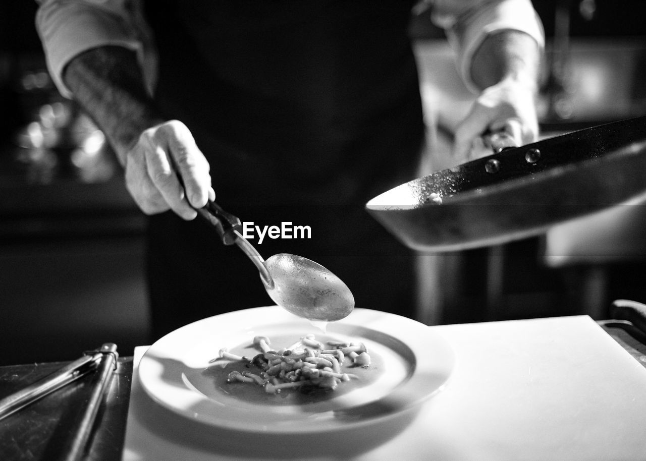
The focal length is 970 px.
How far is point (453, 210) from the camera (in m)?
0.982
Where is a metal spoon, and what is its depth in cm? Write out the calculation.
Pixel: (287, 274)
Edge pixels: (197, 210), (347, 315)
Apparent size = sqrt((347 - 197)^2 + (315 - 210)^2) = 183 px
True size ≈ 17.4 cm
Depth = focal length * true size / apparent size = 970 * 17.4 / 183 = 92.2 cm
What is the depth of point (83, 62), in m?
1.108
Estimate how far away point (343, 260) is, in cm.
116.7
